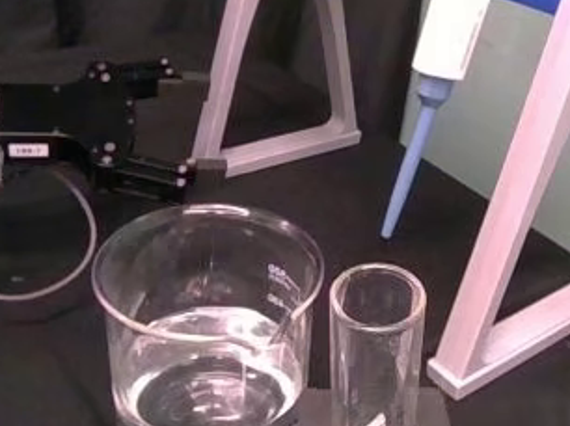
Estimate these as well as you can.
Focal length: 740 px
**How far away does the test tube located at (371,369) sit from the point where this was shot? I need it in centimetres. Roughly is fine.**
13 centimetres

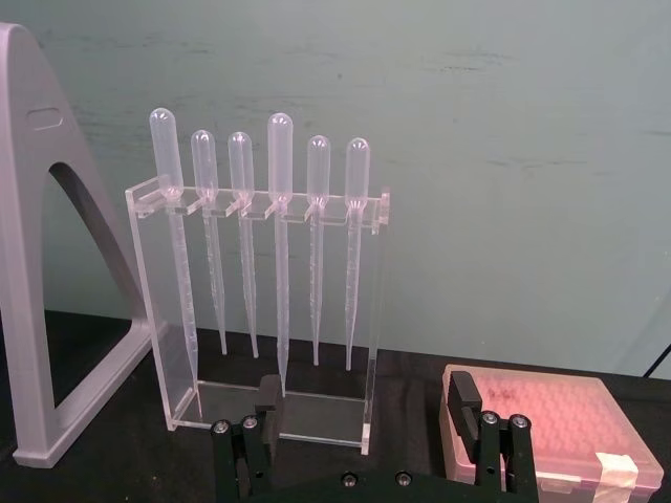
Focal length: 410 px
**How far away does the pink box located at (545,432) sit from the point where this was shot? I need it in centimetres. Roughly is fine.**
26 centimetres

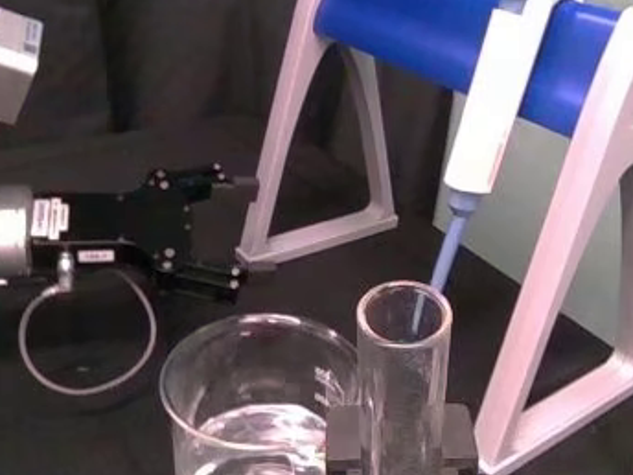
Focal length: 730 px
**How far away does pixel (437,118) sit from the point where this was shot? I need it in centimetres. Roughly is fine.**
107 centimetres

